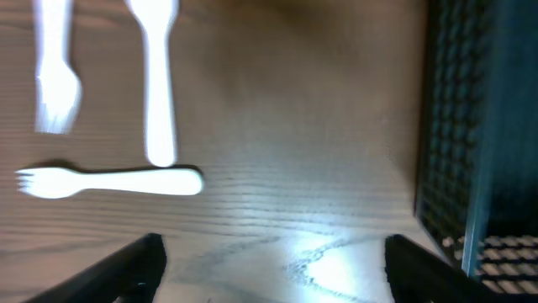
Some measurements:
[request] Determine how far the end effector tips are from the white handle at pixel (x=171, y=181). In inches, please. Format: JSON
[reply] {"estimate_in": 6.3}
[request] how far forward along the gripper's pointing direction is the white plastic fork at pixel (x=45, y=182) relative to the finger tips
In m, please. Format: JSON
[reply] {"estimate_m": 0.128}
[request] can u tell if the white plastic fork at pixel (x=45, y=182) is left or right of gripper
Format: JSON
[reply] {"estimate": "left"}
